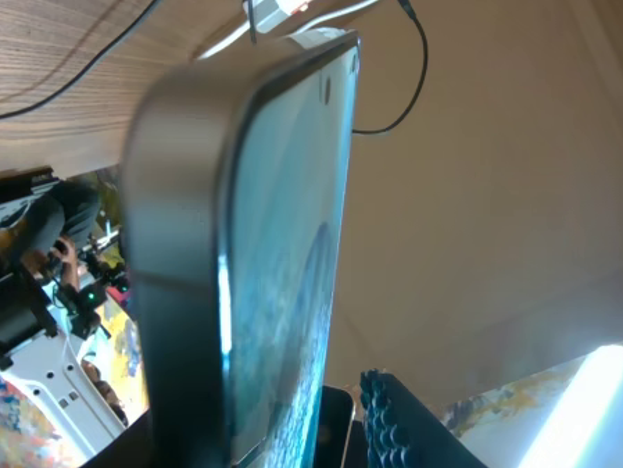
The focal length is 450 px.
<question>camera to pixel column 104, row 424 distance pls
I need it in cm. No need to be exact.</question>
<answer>45 centimetres</answer>
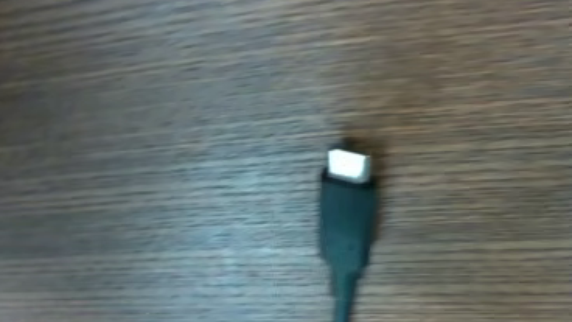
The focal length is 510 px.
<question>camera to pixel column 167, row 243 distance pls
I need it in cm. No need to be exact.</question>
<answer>13 centimetres</answer>
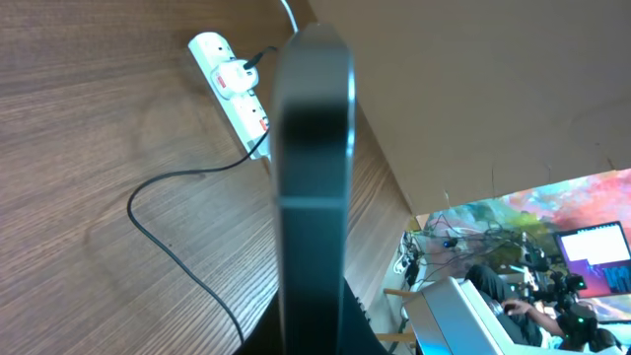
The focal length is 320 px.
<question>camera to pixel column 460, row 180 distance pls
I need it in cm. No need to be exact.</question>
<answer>79 centimetres</answer>
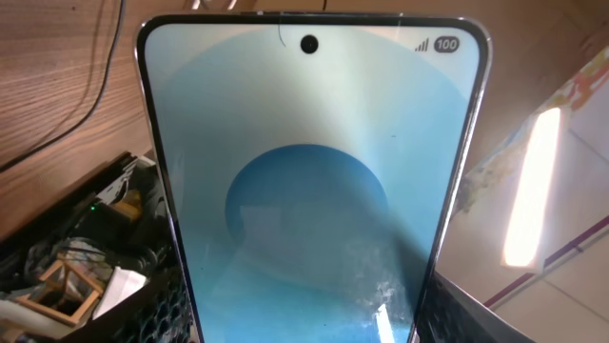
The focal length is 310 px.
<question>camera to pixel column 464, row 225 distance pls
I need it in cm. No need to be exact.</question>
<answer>241 centimetres</answer>
